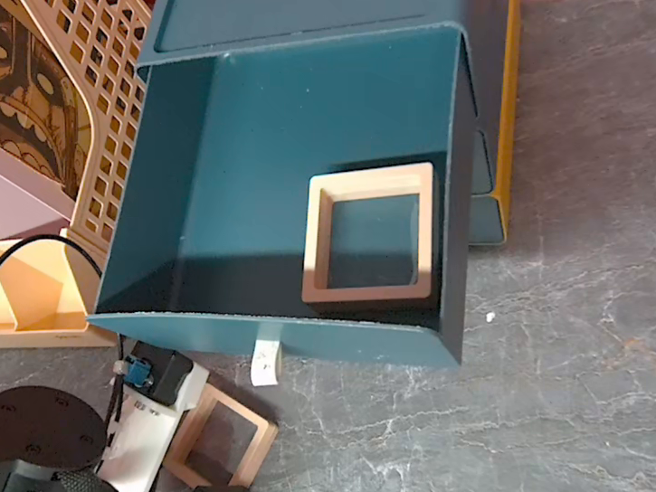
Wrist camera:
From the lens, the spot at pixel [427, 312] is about thirty-one centimetres away.
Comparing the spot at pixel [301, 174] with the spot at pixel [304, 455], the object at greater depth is the spot at pixel [304, 455].
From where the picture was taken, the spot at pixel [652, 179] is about forty-five centimetres away.
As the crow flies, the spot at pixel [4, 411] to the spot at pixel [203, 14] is twenty-two centimetres.
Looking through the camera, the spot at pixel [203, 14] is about thirty-five centimetres away.
